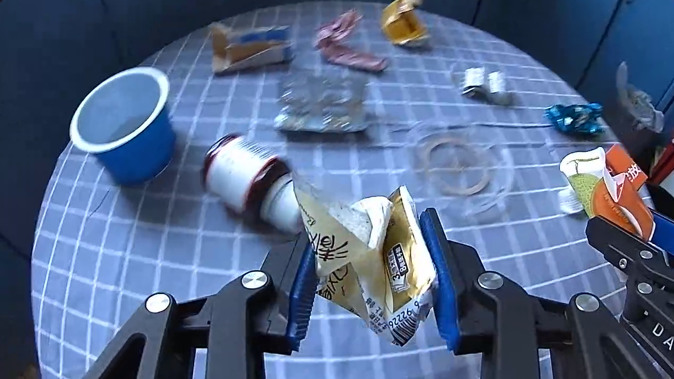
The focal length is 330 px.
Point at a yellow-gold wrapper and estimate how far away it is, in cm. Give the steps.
Location: (403, 22)
Edges: (380, 26), (420, 19)
Span in pixels = sqrt((420 - 380)^2 + (26 - 19)^2) = 41 px
Physical span: about 4.6 cm
Distance from the camera = focal length * physical span / span in pixels = 330 * 4.6 / 41 = 37.0 cm
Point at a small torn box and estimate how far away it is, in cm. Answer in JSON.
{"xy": [248, 48], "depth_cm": 29.4}
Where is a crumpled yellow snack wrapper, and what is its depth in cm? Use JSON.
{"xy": [370, 263], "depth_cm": 9.5}
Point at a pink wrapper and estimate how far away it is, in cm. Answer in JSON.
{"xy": [336, 48], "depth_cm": 32.8}
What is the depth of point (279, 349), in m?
0.06
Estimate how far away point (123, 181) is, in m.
0.20
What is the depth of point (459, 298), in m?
0.07
